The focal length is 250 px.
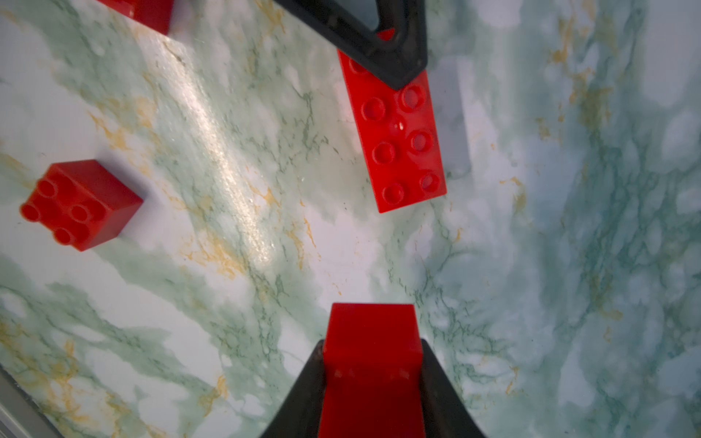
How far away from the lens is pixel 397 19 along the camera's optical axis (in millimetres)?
78

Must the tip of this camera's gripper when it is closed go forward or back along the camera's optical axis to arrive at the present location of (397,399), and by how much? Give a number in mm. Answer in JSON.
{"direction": "back", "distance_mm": 20}

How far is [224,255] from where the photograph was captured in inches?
6.04

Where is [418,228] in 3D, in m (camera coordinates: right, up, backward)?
(0.034, -0.008, -0.153)

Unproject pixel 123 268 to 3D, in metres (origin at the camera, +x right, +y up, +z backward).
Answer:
(-0.152, -0.032, -0.154)

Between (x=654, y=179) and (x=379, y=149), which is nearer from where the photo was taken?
(x=379, y=149)

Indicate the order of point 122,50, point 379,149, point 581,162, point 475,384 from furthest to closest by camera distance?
point 475,384 > point 581,162 > point 122,50 > point 379,149

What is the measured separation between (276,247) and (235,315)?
0.187 feet

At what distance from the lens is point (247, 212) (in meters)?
0.146

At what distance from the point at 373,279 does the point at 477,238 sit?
71 millimetres

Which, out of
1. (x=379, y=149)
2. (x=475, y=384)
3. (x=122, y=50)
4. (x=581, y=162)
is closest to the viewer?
(x=379, y=149)

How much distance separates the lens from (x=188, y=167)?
13.8 cm

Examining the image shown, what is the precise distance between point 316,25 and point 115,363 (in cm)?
24.4

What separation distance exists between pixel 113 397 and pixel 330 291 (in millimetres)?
183

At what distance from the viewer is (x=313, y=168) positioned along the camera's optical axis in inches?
5.53

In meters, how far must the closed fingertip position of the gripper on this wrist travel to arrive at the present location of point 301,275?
0.077

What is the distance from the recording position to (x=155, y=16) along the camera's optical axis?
0.365 feet

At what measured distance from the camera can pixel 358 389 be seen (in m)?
0.077

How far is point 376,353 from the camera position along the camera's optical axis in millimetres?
75

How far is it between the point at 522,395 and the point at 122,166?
1.019 ft

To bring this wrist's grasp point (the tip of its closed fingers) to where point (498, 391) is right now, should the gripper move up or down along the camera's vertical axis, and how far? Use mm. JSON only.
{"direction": "down", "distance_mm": 79}

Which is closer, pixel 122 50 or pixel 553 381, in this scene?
pixel 122 50

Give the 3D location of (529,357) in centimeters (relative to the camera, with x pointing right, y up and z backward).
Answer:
(12.4, -10.0, -18.4)

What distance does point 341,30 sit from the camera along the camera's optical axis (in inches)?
2.99

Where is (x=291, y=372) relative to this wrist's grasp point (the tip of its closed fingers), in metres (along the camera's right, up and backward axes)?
(-0.054, -0.058, -0.086)

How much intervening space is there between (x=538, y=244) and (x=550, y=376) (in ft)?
0.357

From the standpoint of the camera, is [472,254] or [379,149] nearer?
[379,149]
